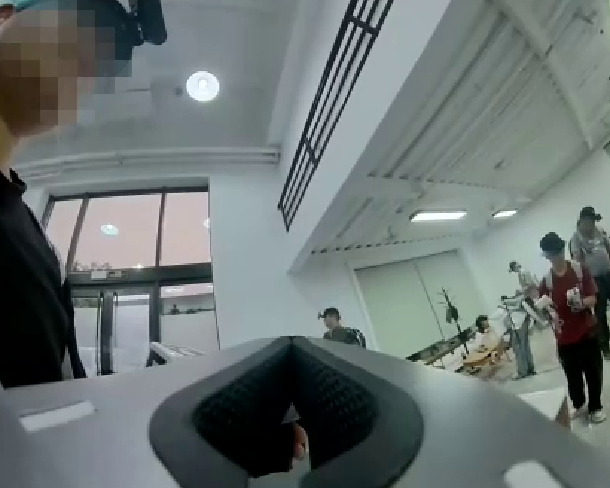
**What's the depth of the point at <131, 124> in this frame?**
Roughly 3.236 m.

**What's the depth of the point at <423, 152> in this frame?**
Roughly 2.123 m.

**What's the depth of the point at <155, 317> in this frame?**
Roughly 2.972 m.

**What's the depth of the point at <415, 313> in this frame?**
Roughly 4.275 m.

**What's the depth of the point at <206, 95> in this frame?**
Roughly 2.988 m.

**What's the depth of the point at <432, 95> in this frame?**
Roughly 1.481 m.

